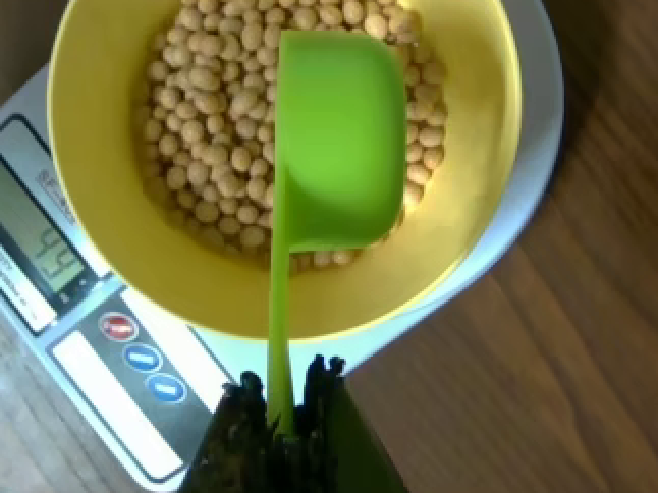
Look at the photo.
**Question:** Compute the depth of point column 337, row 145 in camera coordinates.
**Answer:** Approximately 0.115 m.

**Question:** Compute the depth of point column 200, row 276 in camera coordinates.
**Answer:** Approximately 0.188 m.

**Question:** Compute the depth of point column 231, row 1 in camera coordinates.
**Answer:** Approximately 0.188 m.

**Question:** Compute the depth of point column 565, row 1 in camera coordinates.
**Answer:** Approximately 0.232 m.

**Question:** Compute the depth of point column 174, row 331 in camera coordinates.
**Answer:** Approximately 0.237 m.

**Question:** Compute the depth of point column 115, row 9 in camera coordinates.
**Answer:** Approximately 0.171 m.

